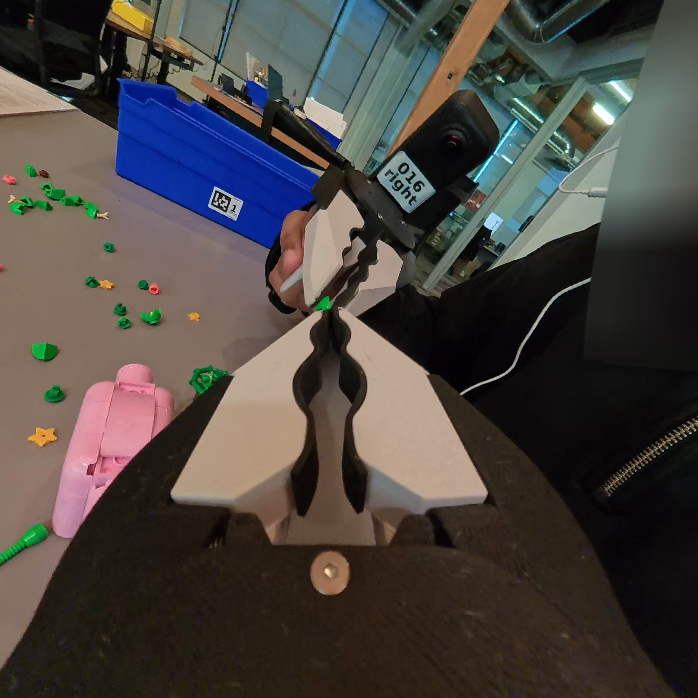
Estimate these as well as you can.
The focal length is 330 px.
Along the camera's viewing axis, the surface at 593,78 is 3028 millimeters out.
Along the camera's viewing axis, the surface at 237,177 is 423 millimeters out.
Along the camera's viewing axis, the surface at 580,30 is 3150 millimeters out.
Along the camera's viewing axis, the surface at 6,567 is 117 millimeters out.
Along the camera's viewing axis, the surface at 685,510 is 175 millimeters out.
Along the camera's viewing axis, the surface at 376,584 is 49 millimeters out.
